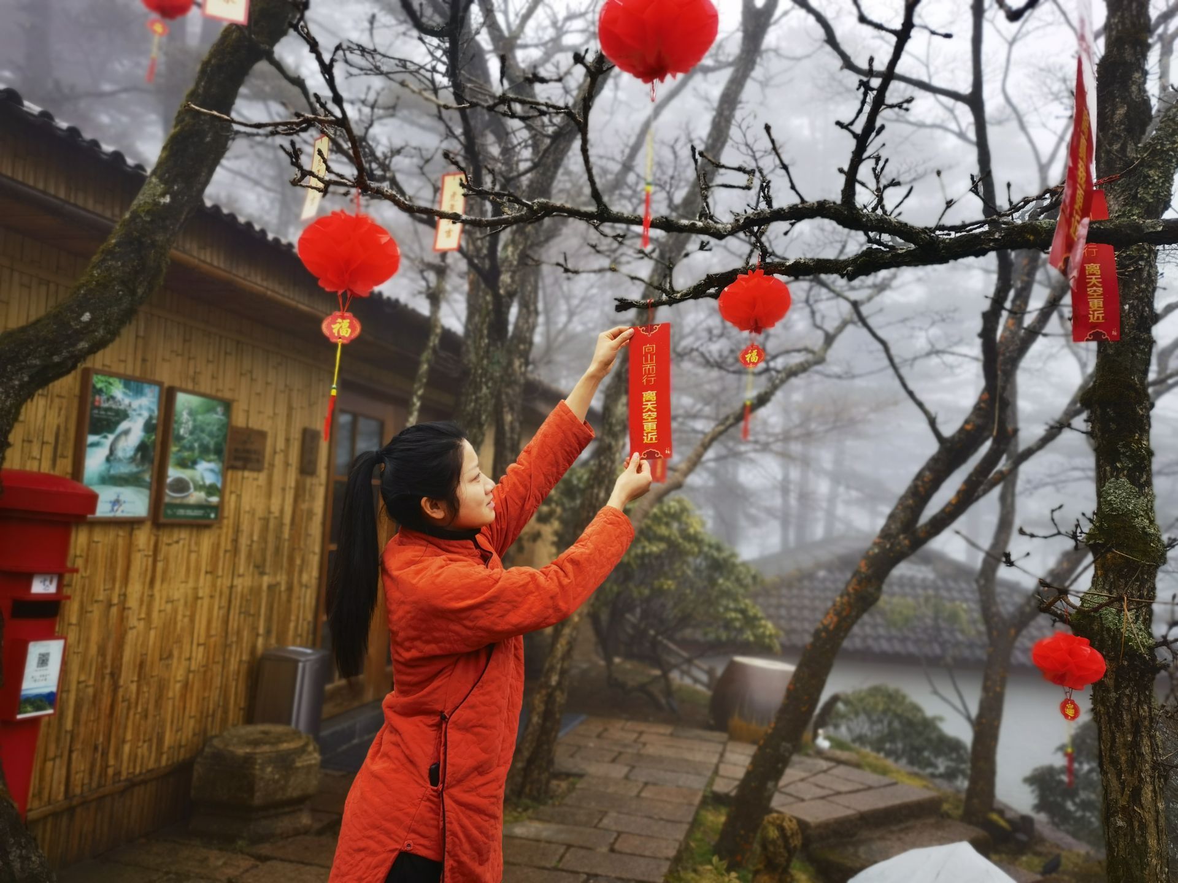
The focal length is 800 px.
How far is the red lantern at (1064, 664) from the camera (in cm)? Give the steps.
Endpoints: (1032, 660), (1104, 660)
Physical size ≈ 27.0 cm
Size in pixels = 1104 − 1032 = 72 px
Distance = focal length × physical size ÷ size in pixels = 800 × 27.0 ÷ 72 = 300.0 cm
